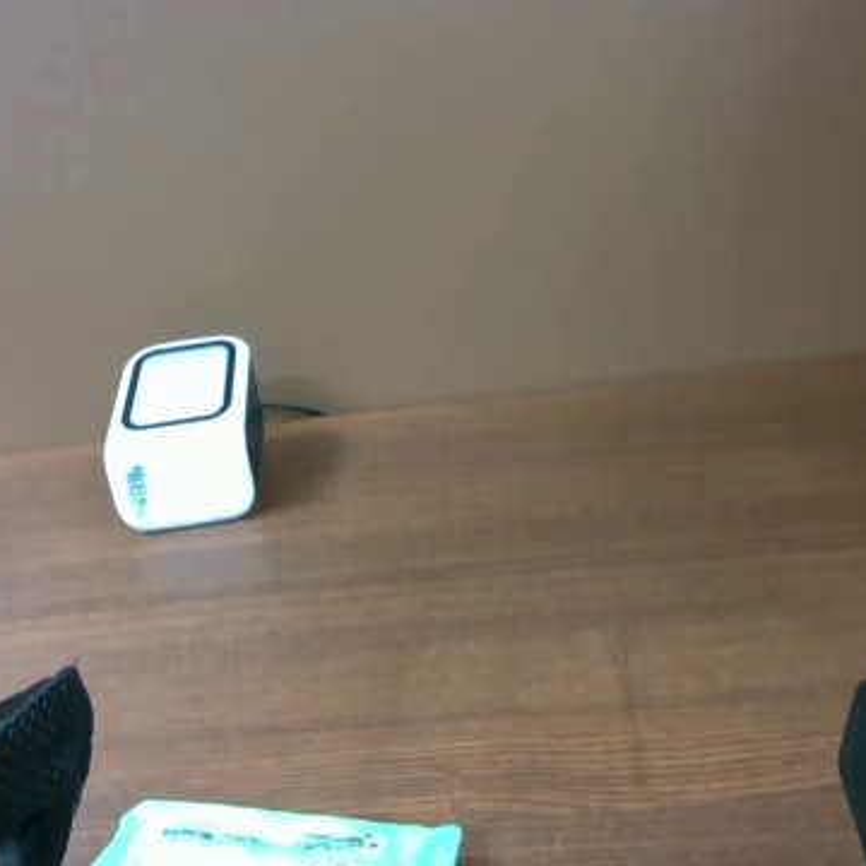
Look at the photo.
Query: In the wrist camera, up or down from the end effector centerline, how far is the teal packet near <171, 831> (inches)? Round it. Tell me briefly.
Result: About 7 inches down.
Query: How far forward is the white barcode scanner near <188, 419>, measured from the fingertips along where the gripper points (inches)? Round it. Tell me briefly.
Result: Something like 15 inches.
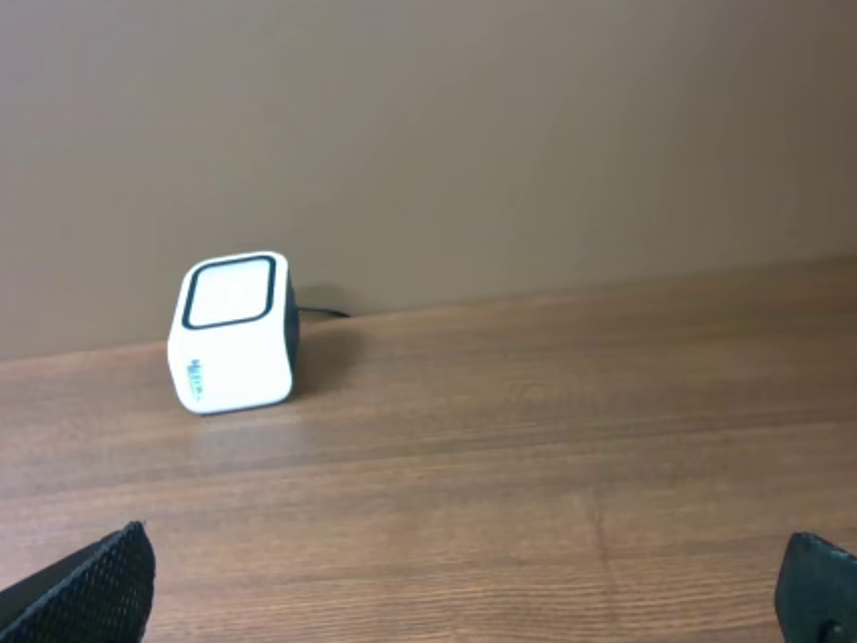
Query: How far forward is the white barcode scanner near <234, 330>, measured from the fingertips along where the gripper points (inches)? Round it. Tell me briefly.
Result: Something like 15 inches.
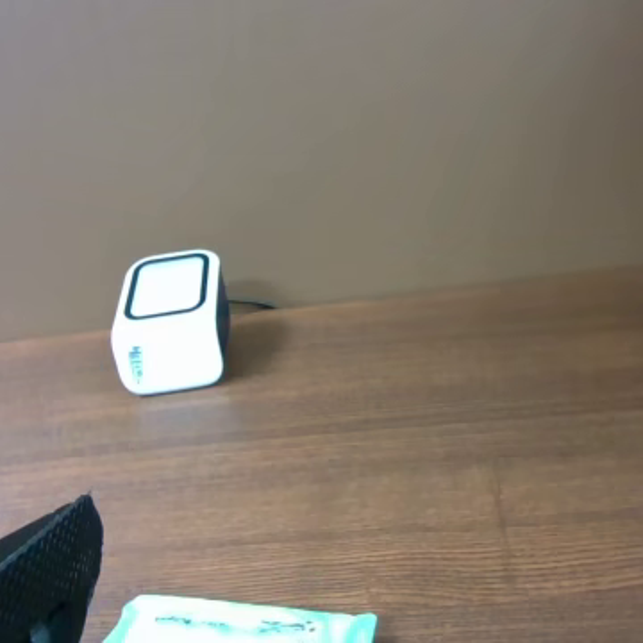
Query: How far forward is the teal packet near <168, 617>, measured from the fingertips along where the gripper points (inches)? Round it. Tell me briefly.
Result: Something like 4 inches.
